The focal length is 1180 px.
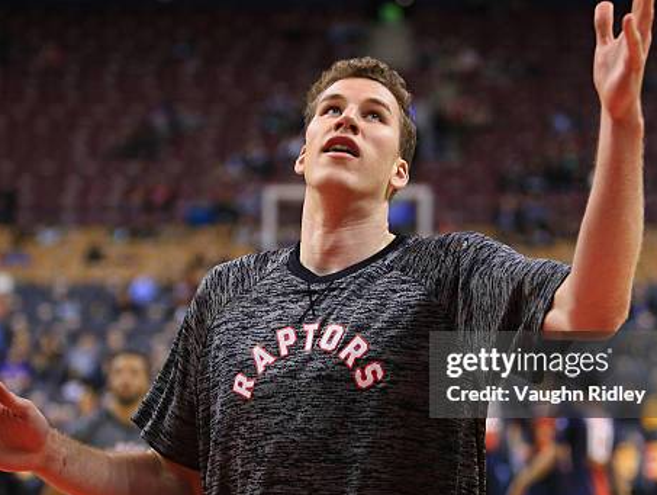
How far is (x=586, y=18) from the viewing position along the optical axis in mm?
24584

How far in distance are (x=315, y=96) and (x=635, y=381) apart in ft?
2.97

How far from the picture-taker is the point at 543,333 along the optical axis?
6.32ft

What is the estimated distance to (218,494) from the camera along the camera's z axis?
2287mm

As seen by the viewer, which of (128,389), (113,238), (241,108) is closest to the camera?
(128,389)

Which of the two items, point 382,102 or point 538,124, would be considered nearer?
point 382,102

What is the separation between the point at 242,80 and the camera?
80.0ft

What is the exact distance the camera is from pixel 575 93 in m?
22.9

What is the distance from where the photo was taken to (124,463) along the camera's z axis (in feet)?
8.16

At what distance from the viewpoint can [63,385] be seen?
51.8ft

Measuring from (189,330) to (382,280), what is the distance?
495mm

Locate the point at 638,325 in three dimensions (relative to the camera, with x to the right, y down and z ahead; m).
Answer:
(4.21, 1.06, 15.89)

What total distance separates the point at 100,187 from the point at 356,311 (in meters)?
20.1

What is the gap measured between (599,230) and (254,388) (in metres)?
0.76

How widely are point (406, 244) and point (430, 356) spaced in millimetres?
281

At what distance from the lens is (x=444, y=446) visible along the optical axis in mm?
2133

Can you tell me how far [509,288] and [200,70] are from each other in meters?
23.2

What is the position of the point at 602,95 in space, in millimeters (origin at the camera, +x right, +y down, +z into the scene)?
(425, -236, 1825)

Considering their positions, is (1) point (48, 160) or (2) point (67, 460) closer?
(2) point (67, 460)

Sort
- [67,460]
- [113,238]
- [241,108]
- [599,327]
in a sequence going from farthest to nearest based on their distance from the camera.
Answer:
[241,108]
[113,238]
[67,460]
[599,327]

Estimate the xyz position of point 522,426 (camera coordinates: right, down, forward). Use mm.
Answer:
(2180, 2001, 13164)

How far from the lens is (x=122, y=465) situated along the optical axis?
2.48 meters

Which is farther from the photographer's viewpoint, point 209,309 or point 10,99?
point 10,99
